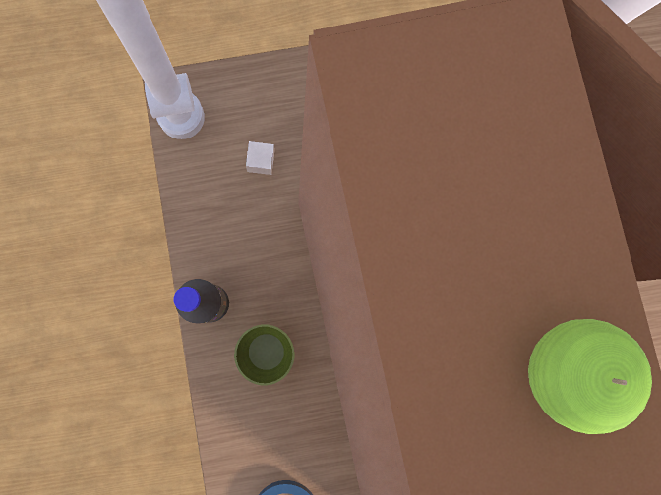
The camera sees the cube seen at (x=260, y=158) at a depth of 0.978 m.
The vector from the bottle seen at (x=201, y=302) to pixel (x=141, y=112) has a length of 1.197 m.
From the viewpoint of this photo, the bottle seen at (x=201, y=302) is 0.786 m away.
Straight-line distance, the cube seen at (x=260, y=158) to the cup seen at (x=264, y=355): 0.303 m.
